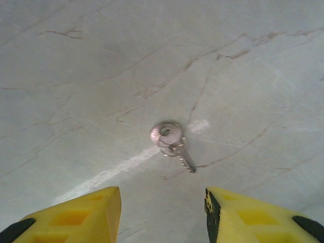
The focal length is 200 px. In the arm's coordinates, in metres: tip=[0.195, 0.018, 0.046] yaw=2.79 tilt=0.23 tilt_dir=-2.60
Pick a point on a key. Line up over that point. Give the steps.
Key: at (169, 137)
Going straight down, the gripper lands at: (153, 159)
Error right in the picture: about 0.010 m
Error up in the picture: about 0.014 m
Picture right, in the arm's axes = (cos(yaw), sin(yaw)) = (cos(2.79), sin(2.79)) = (-0.939, 0.344)
Picture up, in the arm's axes = (-sin(yaw), cos(yaw)) = (-0.344, -0.939)
Move = error right * picture right + error up * picture up = 0.010 * (-0.939, 0.344) + 0.014 * (-0.344, -0.939) = (-0.014, -0.010) m
Goal = tip + move = (0.195, 0.018) + (-0.014, -0.010) = (0.181, 0.008) m
Distance to move = sqrt((-0.014)^2 + (-0.010)^2) = 0.017 m
Lined up to begin with (within 0.02 m)? 0.017 < 0.02, so yes
